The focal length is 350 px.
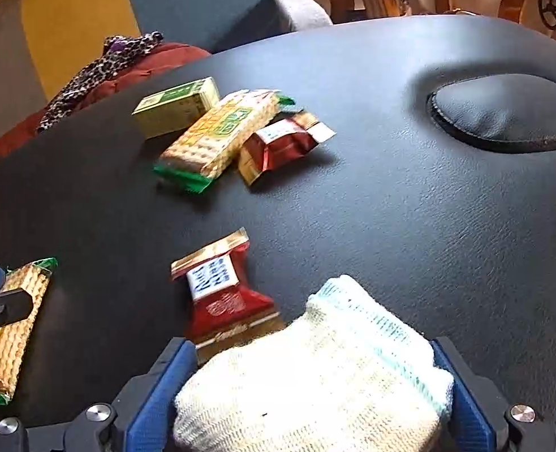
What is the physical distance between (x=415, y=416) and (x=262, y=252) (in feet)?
0.373

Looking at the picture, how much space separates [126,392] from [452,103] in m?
0.270

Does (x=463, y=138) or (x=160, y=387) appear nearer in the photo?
(x=160, y=387)

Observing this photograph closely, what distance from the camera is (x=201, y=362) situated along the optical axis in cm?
13.1

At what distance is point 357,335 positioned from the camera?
94 millimetres

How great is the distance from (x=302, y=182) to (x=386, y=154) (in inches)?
2.17

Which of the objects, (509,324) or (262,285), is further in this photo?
(262,285)

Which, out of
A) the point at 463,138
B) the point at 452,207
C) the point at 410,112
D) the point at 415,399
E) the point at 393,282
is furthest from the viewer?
the point at 410,112

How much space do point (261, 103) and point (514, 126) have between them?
18.4 cm

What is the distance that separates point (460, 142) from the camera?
0.657ft

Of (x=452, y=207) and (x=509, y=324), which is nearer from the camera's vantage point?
(x=509, y=324)

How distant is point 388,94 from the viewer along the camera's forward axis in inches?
10.07

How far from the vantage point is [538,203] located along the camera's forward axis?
0.150m

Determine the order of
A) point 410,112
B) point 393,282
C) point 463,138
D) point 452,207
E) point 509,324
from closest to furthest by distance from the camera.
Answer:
1. point 509,324
2. point 393,282
3. point 452,207
4. point 463,138
5. point 410,112

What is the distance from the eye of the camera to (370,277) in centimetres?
14.8

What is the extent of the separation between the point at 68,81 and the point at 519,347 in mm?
1179

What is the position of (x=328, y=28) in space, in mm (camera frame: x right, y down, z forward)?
(61, -260, 402)

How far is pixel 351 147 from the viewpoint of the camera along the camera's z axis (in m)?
0.217

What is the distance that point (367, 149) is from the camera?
0.212 metres

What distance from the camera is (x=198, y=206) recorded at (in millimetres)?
212

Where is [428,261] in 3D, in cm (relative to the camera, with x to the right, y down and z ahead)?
(6.8, 1.5, 14.6)

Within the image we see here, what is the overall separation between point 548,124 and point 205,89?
274 mm

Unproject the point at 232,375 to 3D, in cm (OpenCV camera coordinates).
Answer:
(-1.3, 4.2, 9.1)
